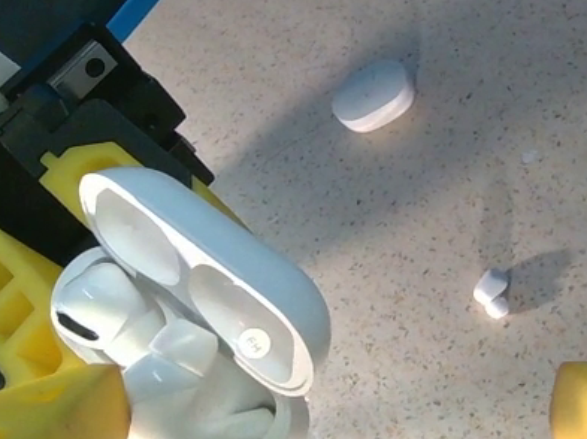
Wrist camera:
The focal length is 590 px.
Say the loose earbud located at (x=492, y=293) is blown rightward. Does it drift toward the edge or the middle of the image? -> the edge
Which answer, right or left, is the mistaken side of the gripper where the loose earbud located at (x=492, y=293) sits in the camera view? -> left
